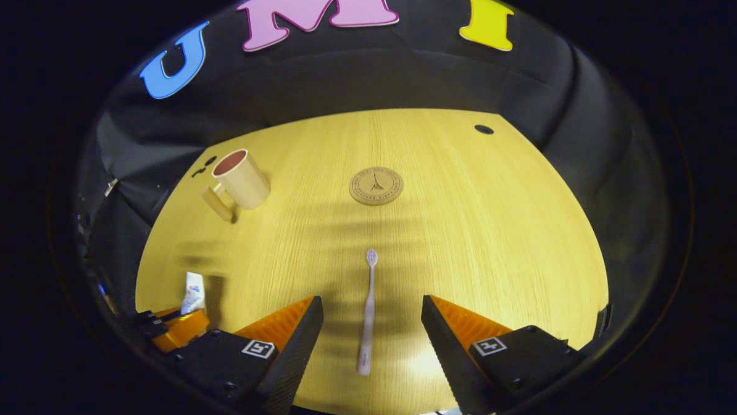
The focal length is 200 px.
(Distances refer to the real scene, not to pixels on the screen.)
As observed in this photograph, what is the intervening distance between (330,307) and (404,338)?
0.329 ft

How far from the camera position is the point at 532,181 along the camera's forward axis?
12.22 inches

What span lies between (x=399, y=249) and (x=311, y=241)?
0.129 m

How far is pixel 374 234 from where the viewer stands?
0.918ft

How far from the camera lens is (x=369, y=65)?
14.88 inches

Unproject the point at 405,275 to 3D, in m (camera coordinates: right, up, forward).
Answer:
(0.047, -0.098, 0.235)

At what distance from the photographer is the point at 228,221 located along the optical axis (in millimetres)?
324

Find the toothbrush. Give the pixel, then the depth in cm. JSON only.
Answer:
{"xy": [368, 311], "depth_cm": 20.4}

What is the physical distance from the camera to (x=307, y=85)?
1.399ft

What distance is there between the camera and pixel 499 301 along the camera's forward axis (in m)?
0.189

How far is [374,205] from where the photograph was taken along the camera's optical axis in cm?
31.4

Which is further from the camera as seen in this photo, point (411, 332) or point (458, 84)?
point (458, 84)

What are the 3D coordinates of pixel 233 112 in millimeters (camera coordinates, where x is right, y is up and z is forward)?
(-430, 356, 457)

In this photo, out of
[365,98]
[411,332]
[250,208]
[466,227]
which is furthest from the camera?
[365,98]

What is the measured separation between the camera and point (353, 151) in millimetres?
420

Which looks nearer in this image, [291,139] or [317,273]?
[317,273]

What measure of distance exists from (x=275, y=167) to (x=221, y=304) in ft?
1.146

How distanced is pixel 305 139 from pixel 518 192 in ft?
1.693
